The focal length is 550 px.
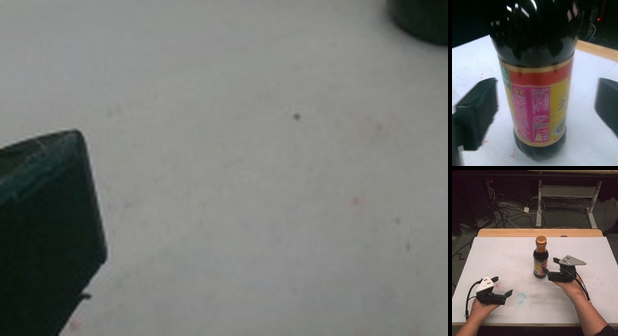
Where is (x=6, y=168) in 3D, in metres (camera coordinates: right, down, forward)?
(-0.027, 0.000, 0.078)

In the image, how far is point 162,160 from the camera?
18.9cm

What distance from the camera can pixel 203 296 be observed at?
0.151 metres

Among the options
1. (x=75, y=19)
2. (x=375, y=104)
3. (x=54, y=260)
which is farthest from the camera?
(x=75, y=19)

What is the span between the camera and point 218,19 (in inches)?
9.81

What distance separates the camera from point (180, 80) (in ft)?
0.717

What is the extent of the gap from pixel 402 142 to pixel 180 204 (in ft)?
0.257

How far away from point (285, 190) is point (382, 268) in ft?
0.133

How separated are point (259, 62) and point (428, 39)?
0.073m

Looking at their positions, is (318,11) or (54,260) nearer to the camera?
(54,260)

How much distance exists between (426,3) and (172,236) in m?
0.136

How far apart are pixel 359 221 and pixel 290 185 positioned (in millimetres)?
26

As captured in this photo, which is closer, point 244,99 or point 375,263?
point 375,263

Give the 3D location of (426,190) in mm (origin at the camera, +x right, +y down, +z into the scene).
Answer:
(65, 7, 169)

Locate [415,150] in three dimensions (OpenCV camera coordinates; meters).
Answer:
(0.066, -0.006, 0.183)

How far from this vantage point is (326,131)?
193 millimetres

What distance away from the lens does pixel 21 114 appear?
21.0 centimetres

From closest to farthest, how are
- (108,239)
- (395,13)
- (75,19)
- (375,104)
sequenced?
(108,239), (375,104), (395,13), (75,19)

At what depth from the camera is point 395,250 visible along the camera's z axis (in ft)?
0.508

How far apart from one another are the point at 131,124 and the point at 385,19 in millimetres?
122

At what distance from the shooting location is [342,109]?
0.201 m

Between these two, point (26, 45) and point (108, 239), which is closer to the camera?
point (108, 239)

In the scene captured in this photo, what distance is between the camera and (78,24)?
0.824 ft
